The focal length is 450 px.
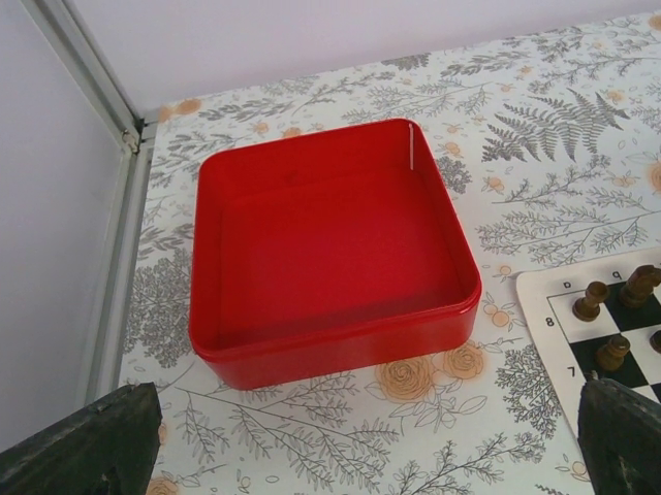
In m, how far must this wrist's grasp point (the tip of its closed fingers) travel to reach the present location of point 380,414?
0.207

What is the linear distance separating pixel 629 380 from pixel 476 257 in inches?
5.14

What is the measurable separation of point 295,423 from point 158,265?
0.185 m

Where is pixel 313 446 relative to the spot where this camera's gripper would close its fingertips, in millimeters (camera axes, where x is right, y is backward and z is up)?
(-18, -187, -91)

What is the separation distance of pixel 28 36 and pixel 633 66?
599mm

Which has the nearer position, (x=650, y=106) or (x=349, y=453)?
(x=349, y=453)

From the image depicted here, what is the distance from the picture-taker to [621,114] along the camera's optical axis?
416mm

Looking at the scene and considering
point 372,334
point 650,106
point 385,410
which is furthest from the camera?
point 650,106

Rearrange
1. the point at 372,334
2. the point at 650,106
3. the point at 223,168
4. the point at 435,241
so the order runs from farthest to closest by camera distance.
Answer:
the point at 650,106 → the point at 223,168 → the point at 435,241 → the point at 372,334

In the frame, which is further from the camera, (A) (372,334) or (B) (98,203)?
(B) (98,203)

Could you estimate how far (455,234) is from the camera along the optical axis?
12.18 inches

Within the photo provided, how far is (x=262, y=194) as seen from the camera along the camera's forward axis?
1.339ft

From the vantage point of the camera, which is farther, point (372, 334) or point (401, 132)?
point (401, 132)

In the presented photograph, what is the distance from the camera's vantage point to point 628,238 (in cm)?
33.4

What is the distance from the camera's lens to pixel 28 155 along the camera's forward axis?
38.2 centimetres

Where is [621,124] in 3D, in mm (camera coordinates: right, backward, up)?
(279, -408, 118)

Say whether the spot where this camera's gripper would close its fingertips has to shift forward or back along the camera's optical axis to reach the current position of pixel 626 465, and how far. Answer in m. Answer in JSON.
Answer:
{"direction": "back", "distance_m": 0.019}

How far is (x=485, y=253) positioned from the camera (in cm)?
34.6

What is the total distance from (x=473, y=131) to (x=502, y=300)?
190 millimetres

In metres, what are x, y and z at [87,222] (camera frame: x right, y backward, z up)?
(-0.234, -0.443, 0.024)

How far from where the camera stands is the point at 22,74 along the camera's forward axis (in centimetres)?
39.7

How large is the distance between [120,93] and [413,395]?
47.1 cm

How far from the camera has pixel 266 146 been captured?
1.224 feet

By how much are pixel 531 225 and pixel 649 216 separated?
95 mm

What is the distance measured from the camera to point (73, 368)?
37.5cm

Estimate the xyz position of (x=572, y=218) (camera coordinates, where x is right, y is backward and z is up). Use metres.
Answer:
(0.199, -0.353, 0.024)

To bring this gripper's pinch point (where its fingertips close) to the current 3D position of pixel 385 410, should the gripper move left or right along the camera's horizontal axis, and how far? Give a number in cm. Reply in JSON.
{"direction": "right", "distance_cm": 2.8}
